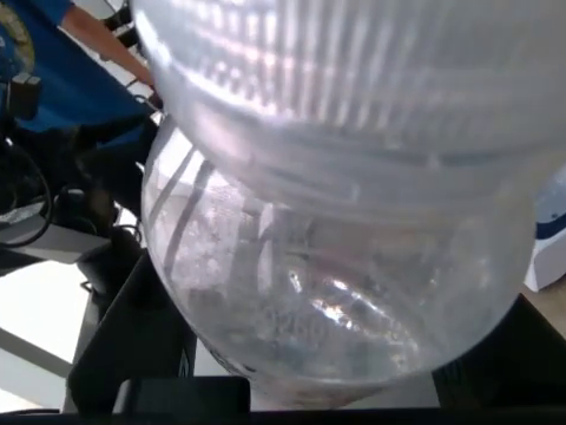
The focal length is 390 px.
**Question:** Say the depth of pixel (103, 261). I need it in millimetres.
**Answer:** 475mm

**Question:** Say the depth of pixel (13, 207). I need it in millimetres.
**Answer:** 407mm

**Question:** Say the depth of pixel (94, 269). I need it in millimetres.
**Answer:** 477mm

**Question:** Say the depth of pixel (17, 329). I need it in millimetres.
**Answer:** 1285mm

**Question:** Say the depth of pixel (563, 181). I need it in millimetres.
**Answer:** 322mm

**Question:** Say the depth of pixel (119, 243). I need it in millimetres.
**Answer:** 486mm

